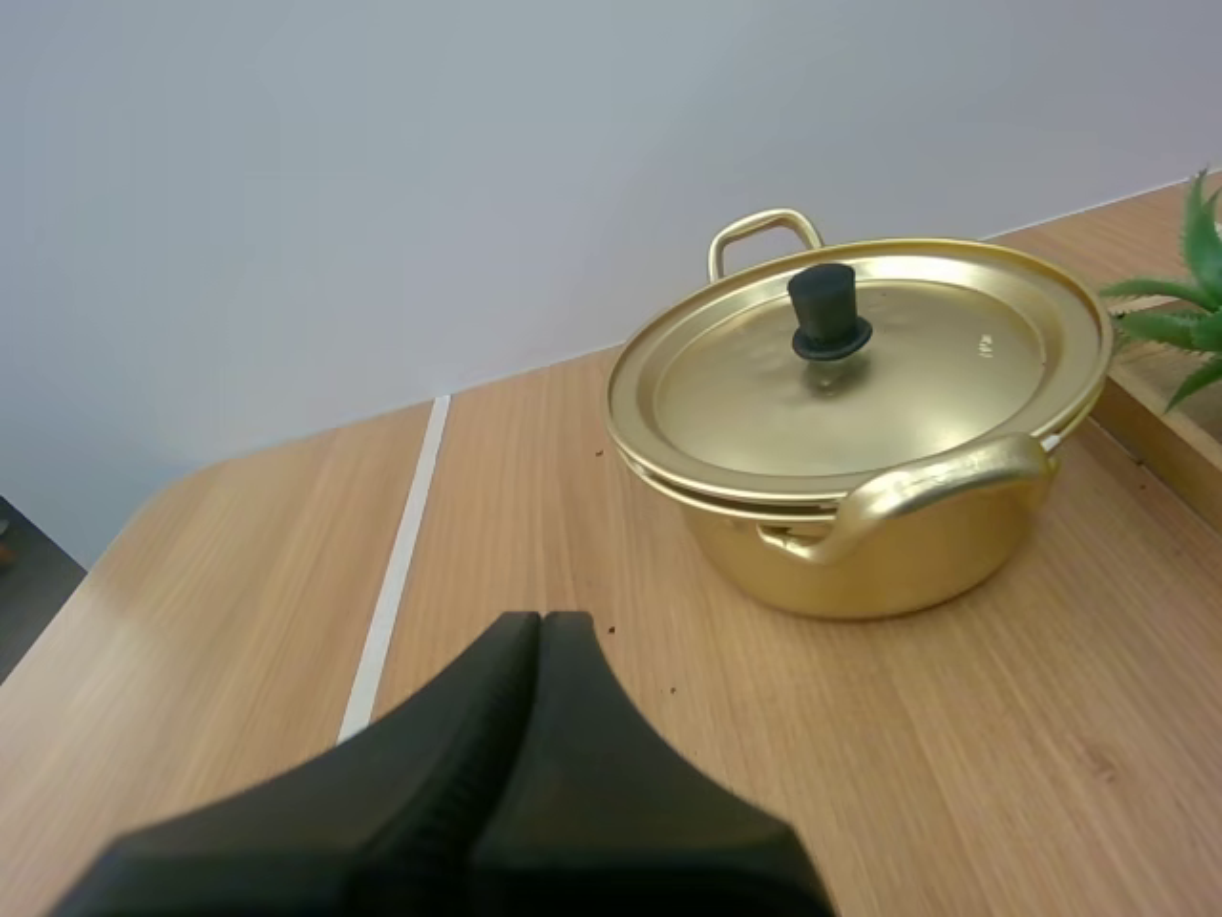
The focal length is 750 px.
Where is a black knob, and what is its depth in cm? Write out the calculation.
Location: (833, 333)
Opposite edges: (827, 264), (834, 359)
Size in the image = √((834 - 827)² + (359 - 264)²) = 95 px
Real size ≈ 3.2 cm
Distance = focal length × real size / size in the image = 750 × 3.2 / 95 = 25.3 cm
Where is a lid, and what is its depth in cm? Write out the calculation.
Location: (787, 383)
Opposite edges: (615, 438), (1091, 294)
Size in the image = √((1091 - 615)² + (438 - 294)²) = 497 px
Real size ≈ 16.4 cm
Distance = focal length × real size / size in the image = 750 × 16.4 / 497 = 24.7 cm
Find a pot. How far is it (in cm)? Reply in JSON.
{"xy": [850, 411], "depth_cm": 23.2}
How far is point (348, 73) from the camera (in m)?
0.376
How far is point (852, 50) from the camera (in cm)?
38.5
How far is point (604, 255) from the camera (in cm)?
44.5
